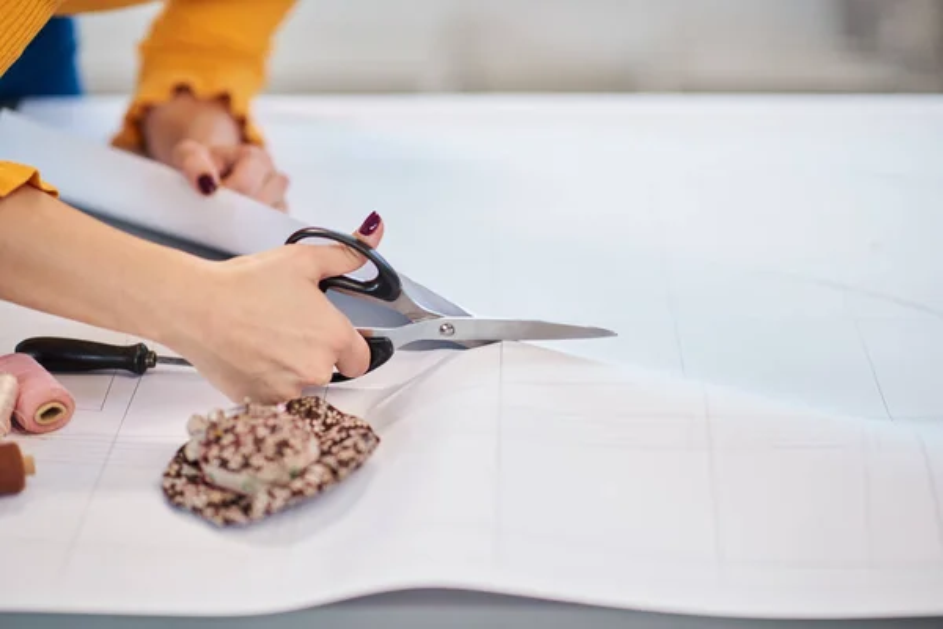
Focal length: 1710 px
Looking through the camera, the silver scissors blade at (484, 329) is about 1159 mm away.
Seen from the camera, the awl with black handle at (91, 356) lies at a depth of 1159 mm.
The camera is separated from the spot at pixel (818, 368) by 1200 mm.
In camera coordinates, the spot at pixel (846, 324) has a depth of 1246 mm.
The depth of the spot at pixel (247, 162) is 1371 mm.
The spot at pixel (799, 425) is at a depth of 1095 mm.
